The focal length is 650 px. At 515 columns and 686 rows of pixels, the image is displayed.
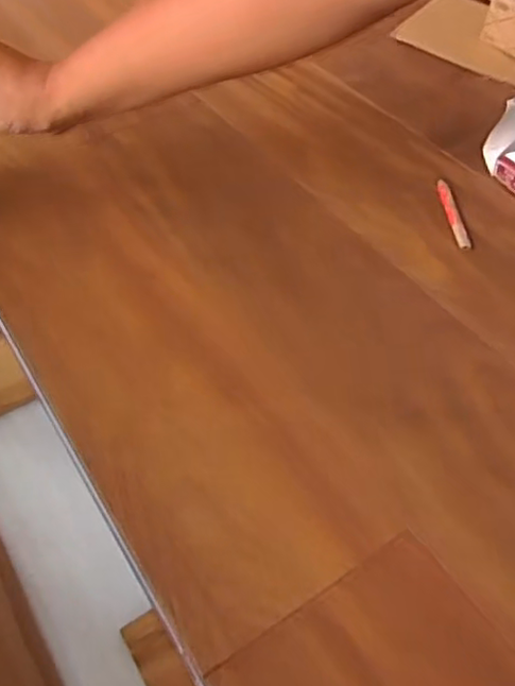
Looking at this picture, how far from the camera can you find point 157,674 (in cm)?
38.8

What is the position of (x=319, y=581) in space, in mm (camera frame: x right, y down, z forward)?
(30, 135, 411)

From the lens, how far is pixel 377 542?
42.9cm

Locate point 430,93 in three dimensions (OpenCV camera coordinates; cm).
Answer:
(18.4, -28.0, 72.8)

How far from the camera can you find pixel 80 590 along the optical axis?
40.6 centimetres

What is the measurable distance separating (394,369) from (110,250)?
0.246m

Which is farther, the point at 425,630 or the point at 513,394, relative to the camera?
the point at 513,394

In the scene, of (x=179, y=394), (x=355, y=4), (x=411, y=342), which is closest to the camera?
(x=355, y=4)

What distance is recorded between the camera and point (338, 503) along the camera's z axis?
1.447 feet

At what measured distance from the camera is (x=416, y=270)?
566 mm

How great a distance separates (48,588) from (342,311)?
29.3 cm

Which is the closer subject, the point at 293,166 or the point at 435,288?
the point at 435,288

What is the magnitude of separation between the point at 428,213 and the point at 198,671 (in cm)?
41.9

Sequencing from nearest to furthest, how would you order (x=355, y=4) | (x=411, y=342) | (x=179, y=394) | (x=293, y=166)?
(x=355, y=4)
(x=179, y=394)
(x=411, y=342)
(x=293, y=166)

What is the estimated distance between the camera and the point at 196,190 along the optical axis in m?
0.599

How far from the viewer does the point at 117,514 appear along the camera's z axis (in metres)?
0.408

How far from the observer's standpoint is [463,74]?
2.451 feet

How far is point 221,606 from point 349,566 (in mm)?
80

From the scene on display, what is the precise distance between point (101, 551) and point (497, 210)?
0.448 m

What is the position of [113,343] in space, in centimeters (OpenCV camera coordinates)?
(-11.2, -0.2, 47.9)

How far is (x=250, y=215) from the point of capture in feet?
1.933

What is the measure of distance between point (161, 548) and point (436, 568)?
16.1 centimetres
